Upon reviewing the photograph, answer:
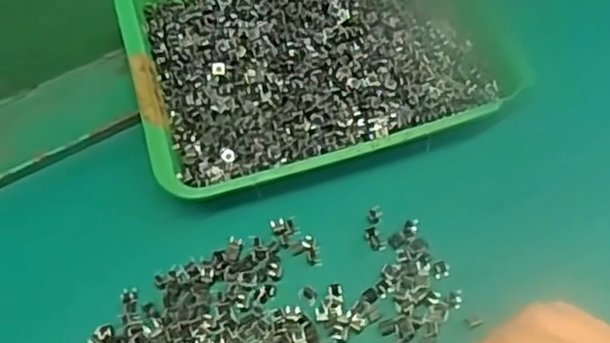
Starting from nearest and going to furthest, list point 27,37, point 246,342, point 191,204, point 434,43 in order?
point 246,342, point 191,204, point 434,43, point 27,37

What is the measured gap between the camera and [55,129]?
1.308 ft

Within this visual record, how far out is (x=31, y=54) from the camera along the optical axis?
44.0 centimetres

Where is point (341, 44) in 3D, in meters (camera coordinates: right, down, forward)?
(0.021, -0.074, 0.397)

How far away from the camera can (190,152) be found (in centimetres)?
37.2

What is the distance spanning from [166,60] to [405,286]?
193 mm

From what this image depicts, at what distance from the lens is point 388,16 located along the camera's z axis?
406mm

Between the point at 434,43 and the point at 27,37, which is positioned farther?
the point at 27,37

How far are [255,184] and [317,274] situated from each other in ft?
0.19

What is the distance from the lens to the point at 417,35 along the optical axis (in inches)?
15.71

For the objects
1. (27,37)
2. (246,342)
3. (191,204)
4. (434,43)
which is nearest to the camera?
(246,342)

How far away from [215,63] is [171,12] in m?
0.07

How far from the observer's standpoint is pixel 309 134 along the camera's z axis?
0.37 metres

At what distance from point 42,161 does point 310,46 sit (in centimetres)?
16.6

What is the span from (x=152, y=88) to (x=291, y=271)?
0.430ft

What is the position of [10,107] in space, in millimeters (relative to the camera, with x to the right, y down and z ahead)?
(-179, -39, 419)

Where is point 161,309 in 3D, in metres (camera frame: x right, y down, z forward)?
(-0.070, 0.067, 0.333)

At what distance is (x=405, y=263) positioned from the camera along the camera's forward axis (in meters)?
0.34

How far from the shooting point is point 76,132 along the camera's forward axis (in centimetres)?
39.4

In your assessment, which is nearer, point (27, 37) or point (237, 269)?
point (237, 269)

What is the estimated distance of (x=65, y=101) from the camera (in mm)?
414

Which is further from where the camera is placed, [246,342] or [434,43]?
[434,43]

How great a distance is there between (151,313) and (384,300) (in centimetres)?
11.4
